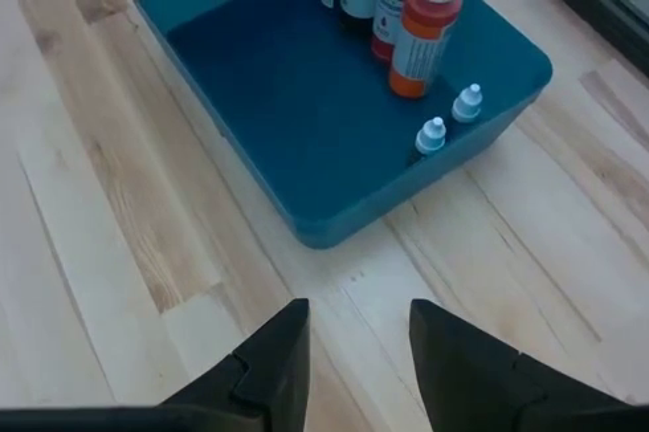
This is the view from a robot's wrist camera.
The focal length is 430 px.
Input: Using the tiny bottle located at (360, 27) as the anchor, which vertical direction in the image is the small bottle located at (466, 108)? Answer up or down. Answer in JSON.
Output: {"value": "down"}
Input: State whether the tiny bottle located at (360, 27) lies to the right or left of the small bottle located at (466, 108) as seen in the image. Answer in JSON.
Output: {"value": "left"}
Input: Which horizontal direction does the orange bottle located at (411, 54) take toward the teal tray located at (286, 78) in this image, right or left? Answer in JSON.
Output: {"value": "left"}
